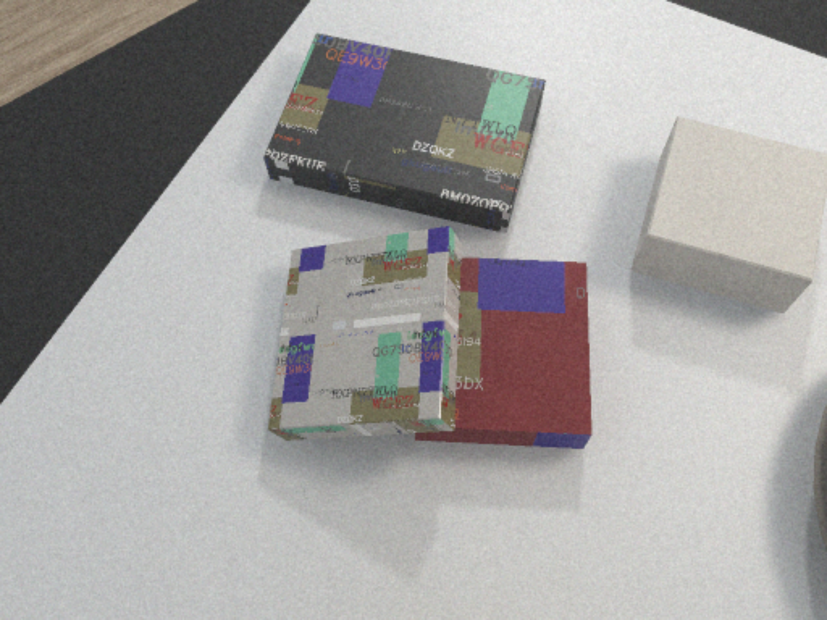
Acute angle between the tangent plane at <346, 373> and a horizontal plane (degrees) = 21
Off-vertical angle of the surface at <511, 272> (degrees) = 90
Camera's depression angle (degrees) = 65
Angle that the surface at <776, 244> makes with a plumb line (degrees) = 90
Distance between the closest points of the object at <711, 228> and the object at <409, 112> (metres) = 0.06
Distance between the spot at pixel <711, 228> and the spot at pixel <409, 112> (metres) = 0.14
